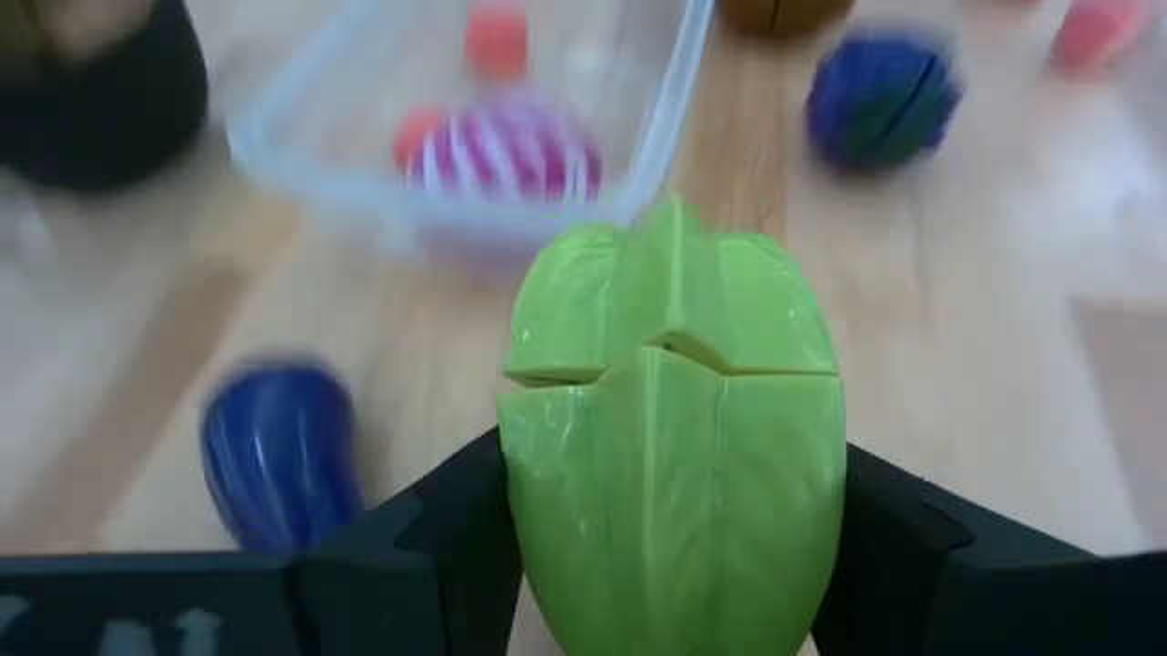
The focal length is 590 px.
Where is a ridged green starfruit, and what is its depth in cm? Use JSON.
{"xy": [666, 429], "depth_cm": 7.2}
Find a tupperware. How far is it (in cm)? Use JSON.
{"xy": [456, 135], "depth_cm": 17.3}
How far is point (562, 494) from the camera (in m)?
0.077
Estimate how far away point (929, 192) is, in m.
0.218
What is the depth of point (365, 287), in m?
0.199
